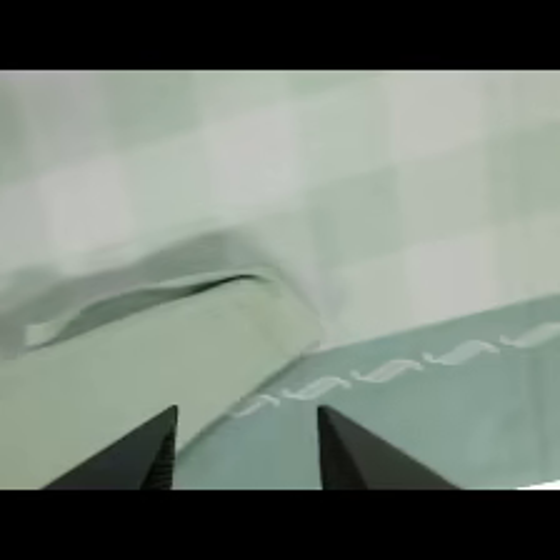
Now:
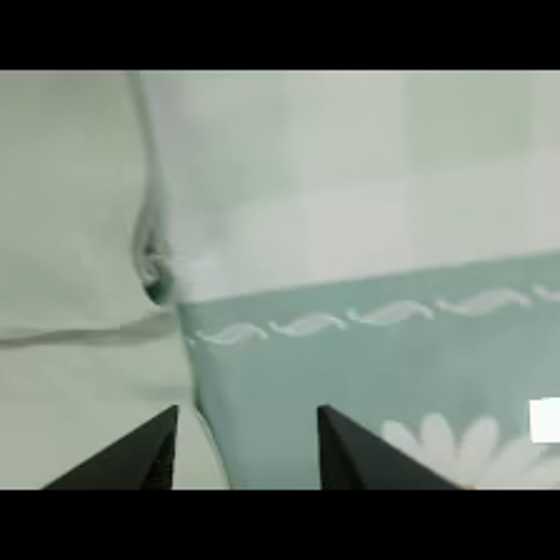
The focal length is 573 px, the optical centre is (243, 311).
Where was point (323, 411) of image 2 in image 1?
on the gripper
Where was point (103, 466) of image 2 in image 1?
on the gripper
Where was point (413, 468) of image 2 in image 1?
on the gripper
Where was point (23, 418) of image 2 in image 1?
out of view
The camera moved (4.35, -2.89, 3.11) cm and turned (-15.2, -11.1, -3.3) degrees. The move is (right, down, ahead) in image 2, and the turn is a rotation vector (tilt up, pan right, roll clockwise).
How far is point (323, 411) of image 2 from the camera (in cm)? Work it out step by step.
Match in image 1: it moves with the camera, so can't triangulate
Depth by eye ≈ 19.1 cm
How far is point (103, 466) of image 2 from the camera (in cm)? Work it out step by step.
Match in image 1: it moves with the camera, so can't triangulate
Depth by eye ≈ 14.2 cm
